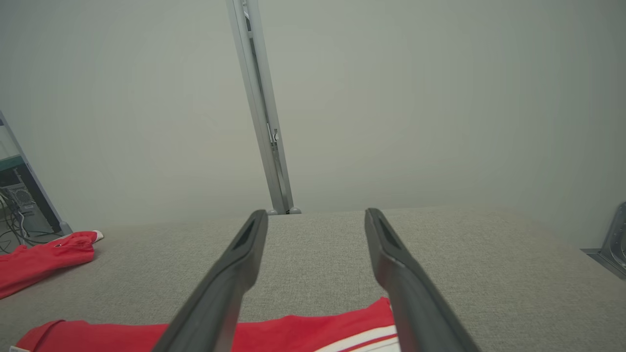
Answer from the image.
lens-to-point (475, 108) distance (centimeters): 59
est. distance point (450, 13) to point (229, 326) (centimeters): 72
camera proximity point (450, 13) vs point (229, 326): point (229, 326)
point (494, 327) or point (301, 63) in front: point (494, 327)
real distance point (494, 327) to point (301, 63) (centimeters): 65
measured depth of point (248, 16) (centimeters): 60
